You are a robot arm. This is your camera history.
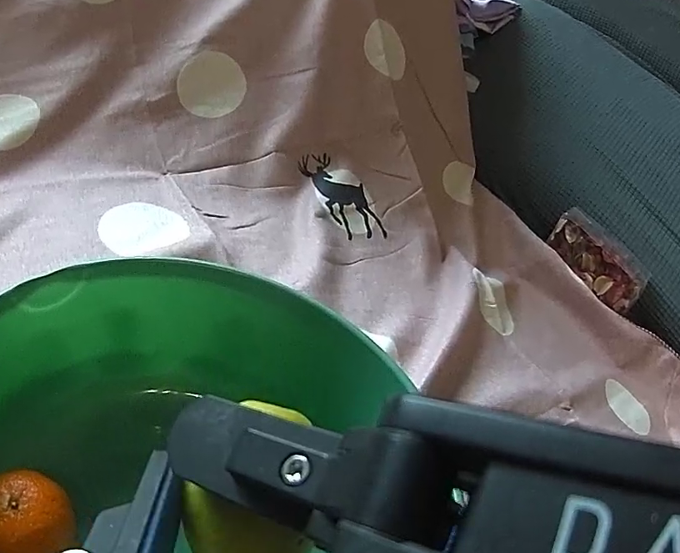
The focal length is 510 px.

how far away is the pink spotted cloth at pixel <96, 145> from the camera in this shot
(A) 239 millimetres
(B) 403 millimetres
B
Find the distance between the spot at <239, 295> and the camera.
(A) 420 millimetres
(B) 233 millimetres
B
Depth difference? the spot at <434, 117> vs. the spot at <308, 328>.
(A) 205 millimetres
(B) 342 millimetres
B
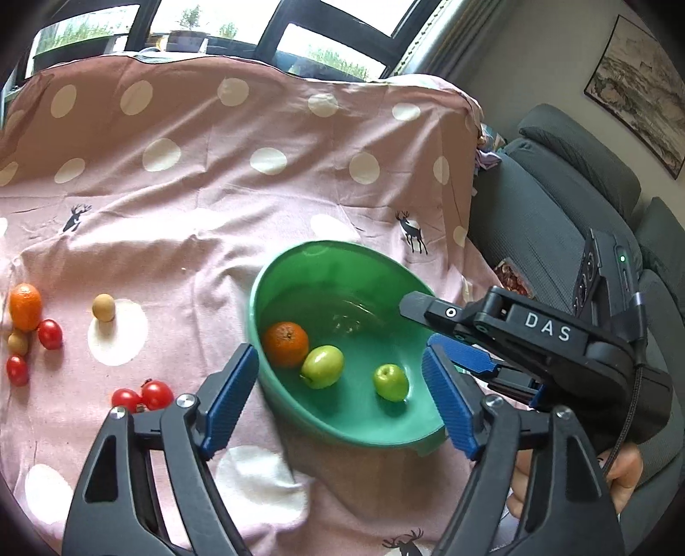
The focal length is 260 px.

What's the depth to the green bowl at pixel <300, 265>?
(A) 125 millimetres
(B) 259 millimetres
B
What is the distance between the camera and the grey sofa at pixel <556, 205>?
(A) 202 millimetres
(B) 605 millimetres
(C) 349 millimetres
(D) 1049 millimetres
B
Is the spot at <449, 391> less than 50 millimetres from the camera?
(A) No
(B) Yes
A
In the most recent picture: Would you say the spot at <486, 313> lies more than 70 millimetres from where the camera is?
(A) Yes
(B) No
A
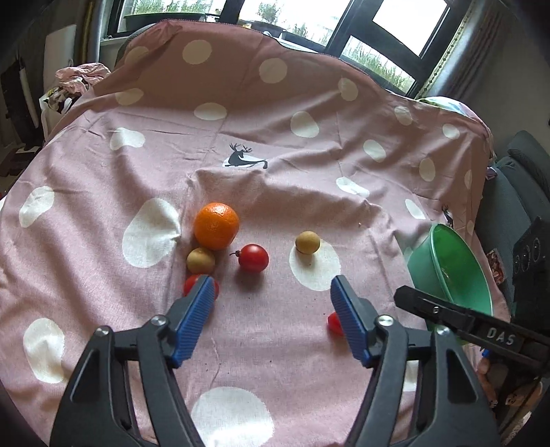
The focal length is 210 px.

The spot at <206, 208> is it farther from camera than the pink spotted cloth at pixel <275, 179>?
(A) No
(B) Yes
A
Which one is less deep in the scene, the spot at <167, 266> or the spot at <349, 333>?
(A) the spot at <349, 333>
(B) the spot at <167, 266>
A
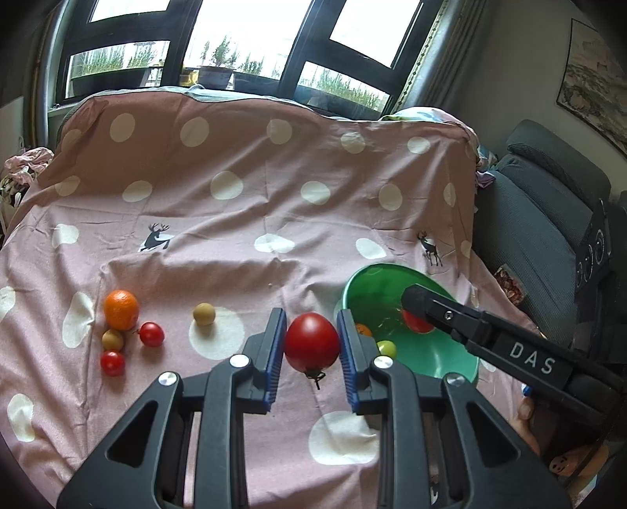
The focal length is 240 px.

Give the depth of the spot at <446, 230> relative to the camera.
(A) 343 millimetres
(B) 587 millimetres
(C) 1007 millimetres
B
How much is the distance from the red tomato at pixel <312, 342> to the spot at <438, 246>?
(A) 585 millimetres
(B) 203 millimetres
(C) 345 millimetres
A
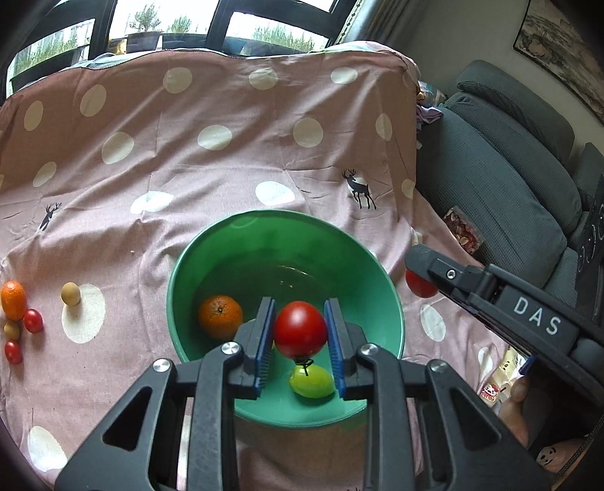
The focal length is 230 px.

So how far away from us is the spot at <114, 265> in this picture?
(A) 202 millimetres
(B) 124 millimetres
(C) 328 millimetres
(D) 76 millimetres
A
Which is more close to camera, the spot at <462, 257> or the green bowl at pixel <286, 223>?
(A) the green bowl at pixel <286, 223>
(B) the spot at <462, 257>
A
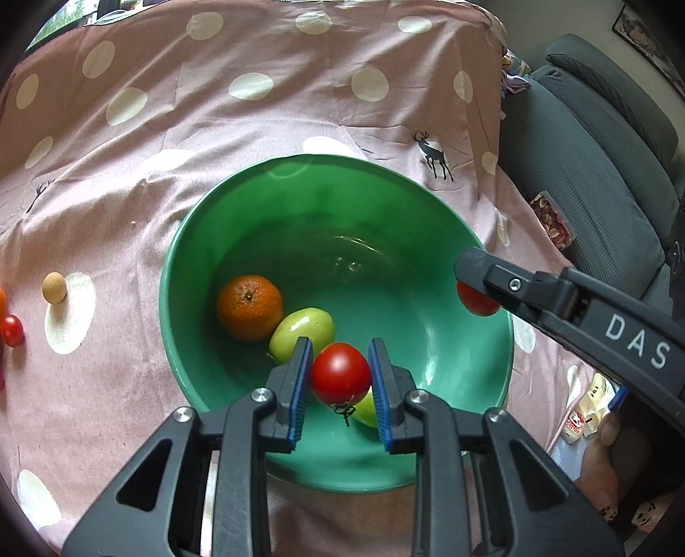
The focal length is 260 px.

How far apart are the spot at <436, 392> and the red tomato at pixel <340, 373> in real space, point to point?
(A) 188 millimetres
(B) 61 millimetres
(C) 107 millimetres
C
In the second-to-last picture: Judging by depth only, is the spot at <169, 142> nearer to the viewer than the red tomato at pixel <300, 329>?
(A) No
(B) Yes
A
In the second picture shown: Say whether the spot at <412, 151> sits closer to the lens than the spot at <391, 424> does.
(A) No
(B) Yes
A
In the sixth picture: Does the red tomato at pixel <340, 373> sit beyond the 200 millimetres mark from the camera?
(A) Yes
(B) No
B
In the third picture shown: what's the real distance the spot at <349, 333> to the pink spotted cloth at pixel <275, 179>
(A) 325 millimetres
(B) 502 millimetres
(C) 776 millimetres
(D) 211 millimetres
D
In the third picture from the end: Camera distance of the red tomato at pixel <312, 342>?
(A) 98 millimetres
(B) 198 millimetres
A
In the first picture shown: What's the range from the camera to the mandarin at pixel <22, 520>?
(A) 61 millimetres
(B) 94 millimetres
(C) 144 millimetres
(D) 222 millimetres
C
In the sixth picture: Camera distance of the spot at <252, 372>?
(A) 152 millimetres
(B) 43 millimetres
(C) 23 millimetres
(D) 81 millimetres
A
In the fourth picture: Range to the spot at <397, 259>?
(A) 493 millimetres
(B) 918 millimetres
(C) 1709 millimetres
A
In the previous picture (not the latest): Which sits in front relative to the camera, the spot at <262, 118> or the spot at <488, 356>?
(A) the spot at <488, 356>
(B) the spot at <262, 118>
A
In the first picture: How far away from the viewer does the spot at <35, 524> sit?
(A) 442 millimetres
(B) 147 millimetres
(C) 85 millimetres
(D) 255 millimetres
B
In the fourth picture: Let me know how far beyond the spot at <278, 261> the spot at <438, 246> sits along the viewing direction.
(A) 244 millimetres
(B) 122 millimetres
A
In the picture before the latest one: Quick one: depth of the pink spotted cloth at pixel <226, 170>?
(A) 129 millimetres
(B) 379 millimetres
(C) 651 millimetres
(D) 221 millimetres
B
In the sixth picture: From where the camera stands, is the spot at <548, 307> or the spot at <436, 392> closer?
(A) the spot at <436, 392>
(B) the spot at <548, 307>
B
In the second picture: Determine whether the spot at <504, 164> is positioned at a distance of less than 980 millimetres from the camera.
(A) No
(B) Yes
B
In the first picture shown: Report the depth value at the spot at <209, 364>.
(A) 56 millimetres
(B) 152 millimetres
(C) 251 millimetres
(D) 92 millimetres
C
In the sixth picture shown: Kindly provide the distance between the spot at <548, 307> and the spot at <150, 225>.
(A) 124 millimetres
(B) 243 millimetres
B
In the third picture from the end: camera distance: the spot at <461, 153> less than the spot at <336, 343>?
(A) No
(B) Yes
A
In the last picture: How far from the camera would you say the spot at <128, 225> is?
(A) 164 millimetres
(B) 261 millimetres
A
